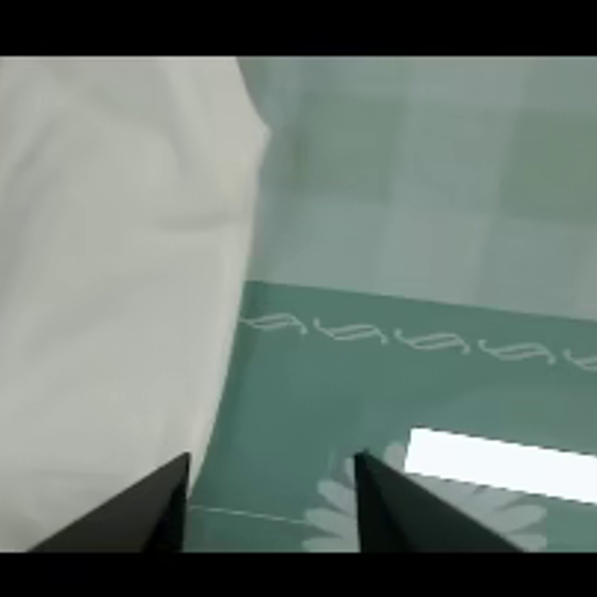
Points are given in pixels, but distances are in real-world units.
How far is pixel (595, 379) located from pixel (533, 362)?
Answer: 28 millimeters
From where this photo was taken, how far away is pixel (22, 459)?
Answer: 351 millimeters
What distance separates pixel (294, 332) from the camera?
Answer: 308 millimeters
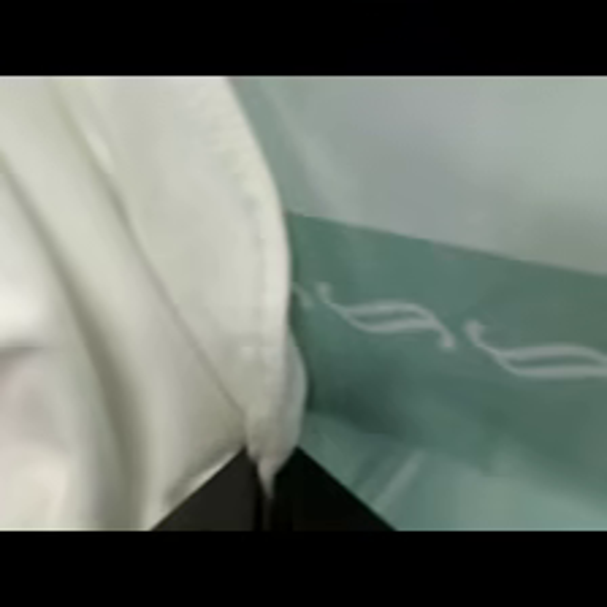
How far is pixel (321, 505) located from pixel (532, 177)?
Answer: 80 millimeters
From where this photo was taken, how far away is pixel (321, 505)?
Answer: 140 millimeters
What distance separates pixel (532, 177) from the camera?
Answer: 109 millimeters
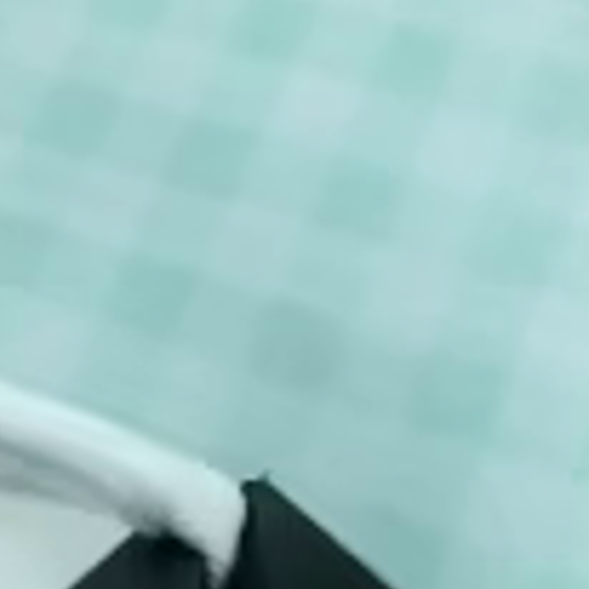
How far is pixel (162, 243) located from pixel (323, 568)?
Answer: 293 millimeters
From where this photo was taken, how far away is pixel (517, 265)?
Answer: 435 millimeters
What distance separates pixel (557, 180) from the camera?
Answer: 442 millimeters
